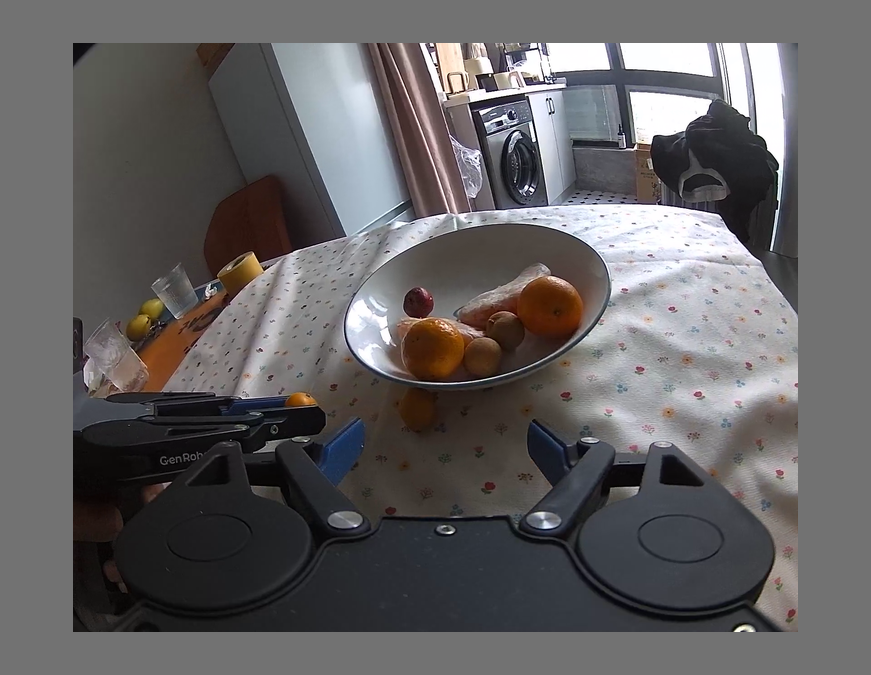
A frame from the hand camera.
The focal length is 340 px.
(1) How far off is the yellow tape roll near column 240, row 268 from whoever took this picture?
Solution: 19.4in
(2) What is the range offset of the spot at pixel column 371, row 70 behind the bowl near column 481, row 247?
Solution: 21.9in
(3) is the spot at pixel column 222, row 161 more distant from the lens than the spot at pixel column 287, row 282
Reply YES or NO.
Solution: YES
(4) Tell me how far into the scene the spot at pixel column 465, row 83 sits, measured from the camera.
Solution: 53.5in
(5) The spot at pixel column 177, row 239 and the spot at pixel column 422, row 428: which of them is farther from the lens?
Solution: the spot at pixel column 177, row 239
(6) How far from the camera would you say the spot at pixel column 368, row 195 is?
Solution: 41.1in
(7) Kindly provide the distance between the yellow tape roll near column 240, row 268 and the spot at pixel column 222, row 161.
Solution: 38.8in
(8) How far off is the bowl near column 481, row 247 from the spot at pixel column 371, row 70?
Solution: 41.9in
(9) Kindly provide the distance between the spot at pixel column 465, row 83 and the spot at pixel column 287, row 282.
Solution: 61.7in
